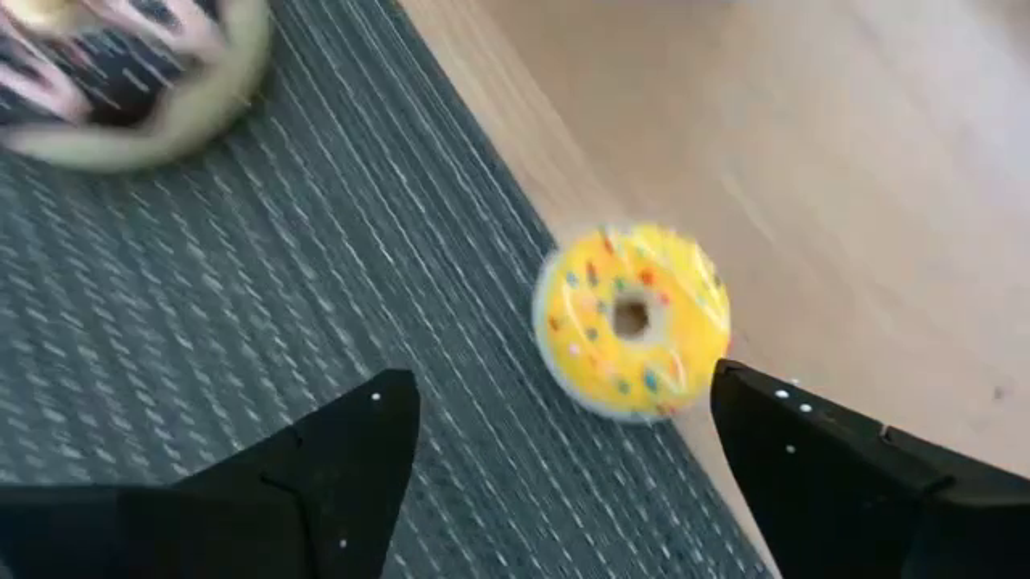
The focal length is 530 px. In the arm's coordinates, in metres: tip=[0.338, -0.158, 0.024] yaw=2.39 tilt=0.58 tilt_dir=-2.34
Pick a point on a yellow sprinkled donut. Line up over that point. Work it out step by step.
Yellow sprinkled donut: at (631, 319)
Spot straight below the gripper: (562, 385)
Offset right in the picture: about 0.017 m
Offset up in the picture: about 0.016 m
Picture right, in the arm's axes = (cos(yaw), sin(yaw)) = (cos(2.39), sin(2.39)) = (-0.731, 0.683)
Picture up, in the arm's axes = (-sin(yaw), cos(yaw)) = (-0.683, -0.731)
Move = offset right * picture right + offset up * picture up = 0.017 * (-0.731, 0.683) + 0.016 * (-0.683, -0.731) = (-0.023, 0.000) m
New position = tip + move = (0.338, -0.158) + (-0.023, 0.000) = (0.315, -0.158) m
Distance to move = sqrt((-0.023)^2 + 0.000^2) = 0.023 m
Lined up before the move (within 0.02 m)? 0.023 >= 0.02, so no
